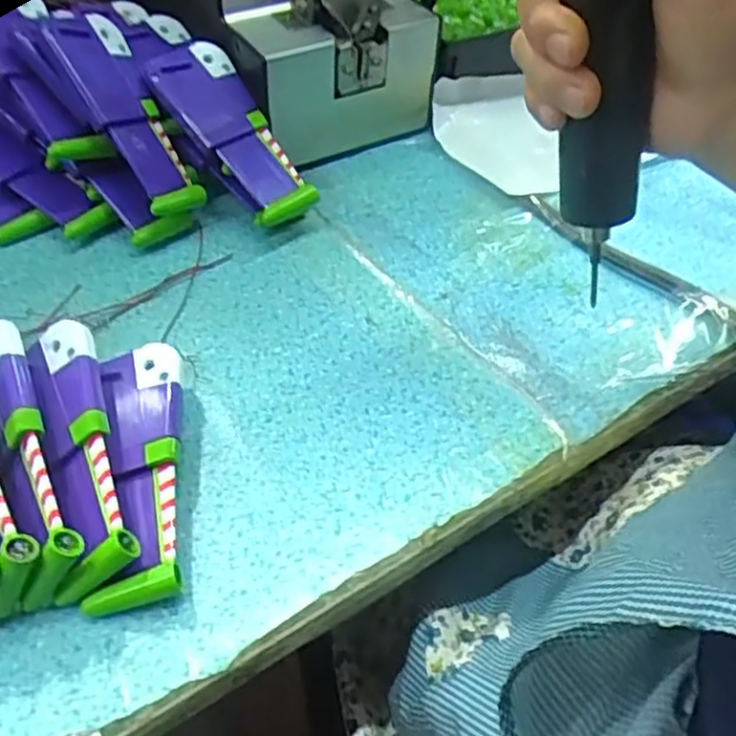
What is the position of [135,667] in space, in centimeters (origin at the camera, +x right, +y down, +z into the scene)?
(-8.5, 10.9, 26.9)

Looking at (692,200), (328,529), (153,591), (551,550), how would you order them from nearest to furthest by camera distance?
(153,591)
(328,529)
(551,550)
(692,200)

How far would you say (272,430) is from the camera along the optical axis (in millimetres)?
343

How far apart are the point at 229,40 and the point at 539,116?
224 mm

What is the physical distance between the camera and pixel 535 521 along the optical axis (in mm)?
397

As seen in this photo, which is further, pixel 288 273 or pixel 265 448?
pixel 288 273

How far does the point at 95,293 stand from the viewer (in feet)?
1.318

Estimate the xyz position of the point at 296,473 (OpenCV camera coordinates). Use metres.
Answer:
(-0.032, 0.047, 0.328)

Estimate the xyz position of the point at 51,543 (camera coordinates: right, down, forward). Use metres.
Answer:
(-0.113, 0.062, 0.263)

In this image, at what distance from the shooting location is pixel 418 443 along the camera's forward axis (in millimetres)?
341

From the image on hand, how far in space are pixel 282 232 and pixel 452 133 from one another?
0.151 m

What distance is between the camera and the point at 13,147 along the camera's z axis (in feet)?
1.479

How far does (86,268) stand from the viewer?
417 millimetres

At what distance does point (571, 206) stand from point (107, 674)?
26.0 cm

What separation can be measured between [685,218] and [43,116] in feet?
1.285

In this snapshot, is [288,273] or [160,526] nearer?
[160,526]

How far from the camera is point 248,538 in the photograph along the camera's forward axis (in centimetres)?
30.6

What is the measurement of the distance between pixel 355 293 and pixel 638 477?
0.584ft

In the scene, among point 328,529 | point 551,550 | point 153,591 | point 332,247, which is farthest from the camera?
point 332,247

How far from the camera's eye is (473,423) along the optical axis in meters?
0.350

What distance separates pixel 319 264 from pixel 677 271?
0.686ft

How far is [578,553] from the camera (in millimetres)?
373

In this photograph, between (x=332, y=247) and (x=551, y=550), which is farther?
(x=332, y=247)
